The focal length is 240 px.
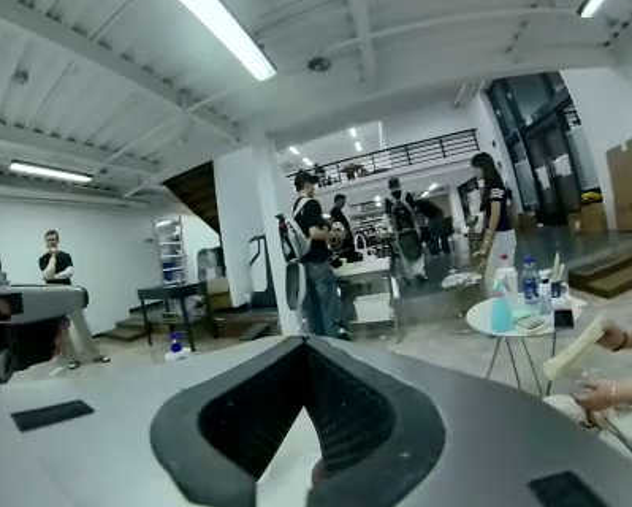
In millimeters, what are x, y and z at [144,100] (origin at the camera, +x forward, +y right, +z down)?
(1848, -1794, -1550)

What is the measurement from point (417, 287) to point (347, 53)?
2.818 meters

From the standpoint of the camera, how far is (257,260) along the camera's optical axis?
3.420 metres

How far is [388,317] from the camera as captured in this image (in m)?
2.297

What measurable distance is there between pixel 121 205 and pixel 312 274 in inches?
170.30

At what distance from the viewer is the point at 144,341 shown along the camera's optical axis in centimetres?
320.1

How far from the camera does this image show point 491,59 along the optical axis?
188.9 cm

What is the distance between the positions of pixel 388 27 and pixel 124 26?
219.9 cm

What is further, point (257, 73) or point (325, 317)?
point (325, 317)

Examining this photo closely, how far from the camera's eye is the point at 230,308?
3.345 metres

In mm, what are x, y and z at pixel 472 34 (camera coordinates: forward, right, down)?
(1624, 1686, -2202)

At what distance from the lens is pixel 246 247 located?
3.488m

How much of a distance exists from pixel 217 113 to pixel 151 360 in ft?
10.392

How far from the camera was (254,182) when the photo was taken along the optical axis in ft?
11.513

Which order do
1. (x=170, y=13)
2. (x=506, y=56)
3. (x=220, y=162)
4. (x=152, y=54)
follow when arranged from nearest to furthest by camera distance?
1. (x=170, y=13)
2. (x=152, y=54)
3. (x=506, y=56)
4. (x=220, y=162)

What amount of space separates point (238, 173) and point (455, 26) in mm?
3327

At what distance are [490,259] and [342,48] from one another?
7.792 feet

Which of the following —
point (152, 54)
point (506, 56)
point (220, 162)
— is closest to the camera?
point (152, 54)

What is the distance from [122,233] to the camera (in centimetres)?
405.1

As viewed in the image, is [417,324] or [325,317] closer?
[325,317]

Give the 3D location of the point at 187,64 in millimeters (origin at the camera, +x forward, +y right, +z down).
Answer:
(1575, -1150, -1664)

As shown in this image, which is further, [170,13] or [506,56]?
[506,56]

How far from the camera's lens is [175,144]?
116.37 inches
